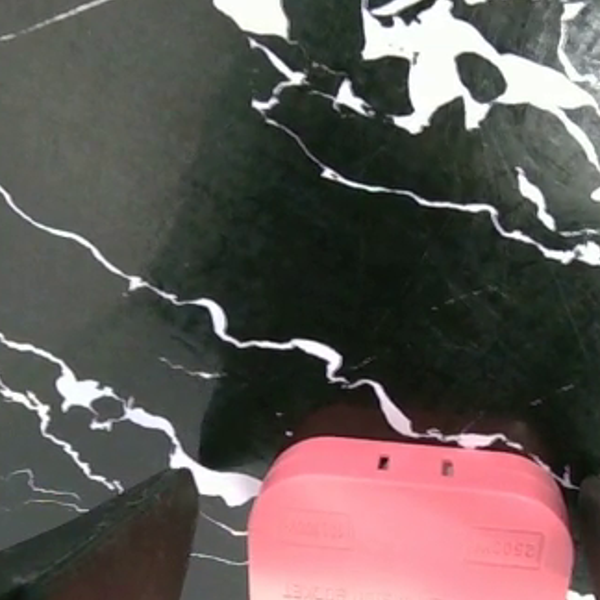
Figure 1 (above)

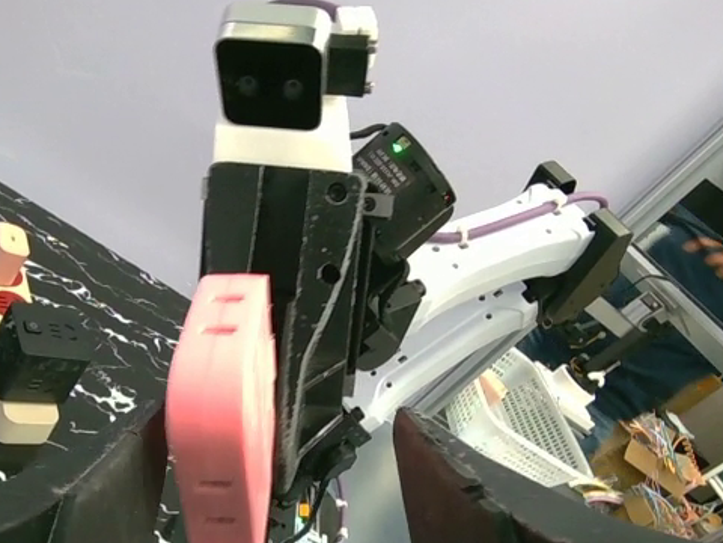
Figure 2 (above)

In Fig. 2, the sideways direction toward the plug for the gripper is left.
